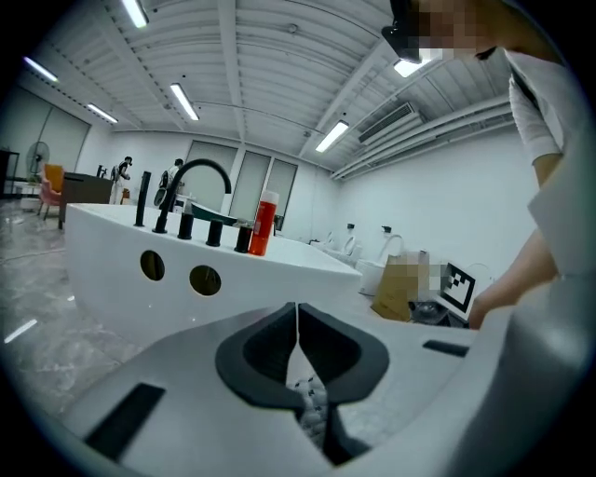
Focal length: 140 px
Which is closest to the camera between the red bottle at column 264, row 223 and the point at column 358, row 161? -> red bottle at column 264, row 223
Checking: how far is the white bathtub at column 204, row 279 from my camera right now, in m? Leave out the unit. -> 0.42
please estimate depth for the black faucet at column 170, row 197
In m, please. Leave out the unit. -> 0.37
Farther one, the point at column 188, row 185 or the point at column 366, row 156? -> point at column 188, row 185
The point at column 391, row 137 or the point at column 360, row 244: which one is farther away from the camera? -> point at column 360, row 244
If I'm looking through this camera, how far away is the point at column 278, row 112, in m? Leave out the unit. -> 2.36
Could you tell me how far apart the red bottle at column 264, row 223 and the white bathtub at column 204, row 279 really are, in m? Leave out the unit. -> 0.29
